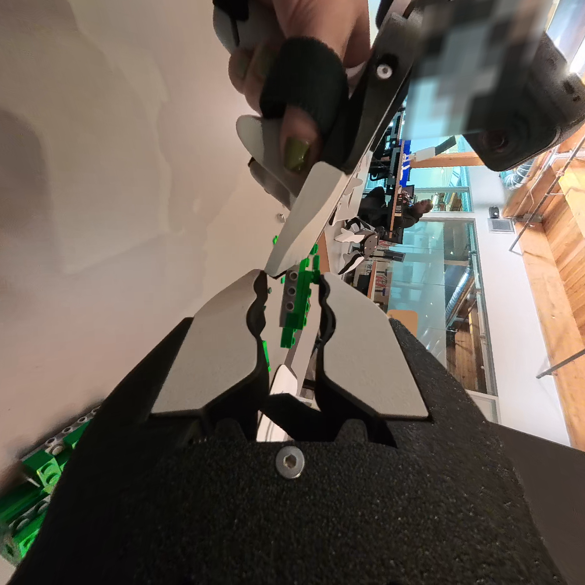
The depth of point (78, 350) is 156 millimetres.
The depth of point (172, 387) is 68 millimetres.
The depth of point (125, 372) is 187 millimetres.
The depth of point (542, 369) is 3338 millimetres.
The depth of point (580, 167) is 3607 millimetres.
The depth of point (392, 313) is 2045 millimetres.
